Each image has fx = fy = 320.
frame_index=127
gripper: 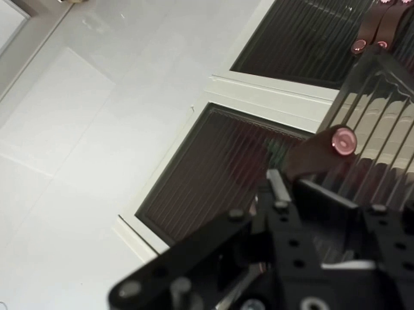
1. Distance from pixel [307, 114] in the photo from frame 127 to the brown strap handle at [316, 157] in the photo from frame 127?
22.4 centimeters
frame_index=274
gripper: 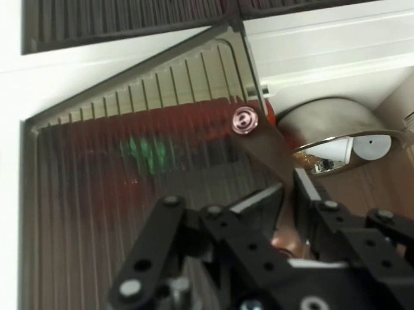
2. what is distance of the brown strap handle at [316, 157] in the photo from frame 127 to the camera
15.9 centimeters
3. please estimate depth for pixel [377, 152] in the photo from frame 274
37.9 centimeters
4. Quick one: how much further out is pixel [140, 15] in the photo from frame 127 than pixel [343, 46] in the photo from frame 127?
113.9 centimeters
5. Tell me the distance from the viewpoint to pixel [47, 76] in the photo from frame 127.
188.1 centimeters
